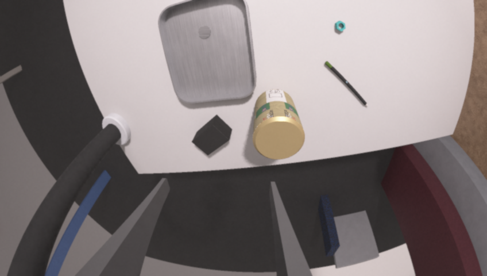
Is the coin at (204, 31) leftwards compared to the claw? Yes
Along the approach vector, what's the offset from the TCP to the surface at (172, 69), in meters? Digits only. 0.201
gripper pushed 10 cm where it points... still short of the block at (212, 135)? Yes
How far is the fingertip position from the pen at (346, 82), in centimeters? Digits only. 28.8
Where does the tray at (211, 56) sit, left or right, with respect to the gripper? left
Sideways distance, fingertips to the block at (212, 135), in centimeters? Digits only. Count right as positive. -4.1
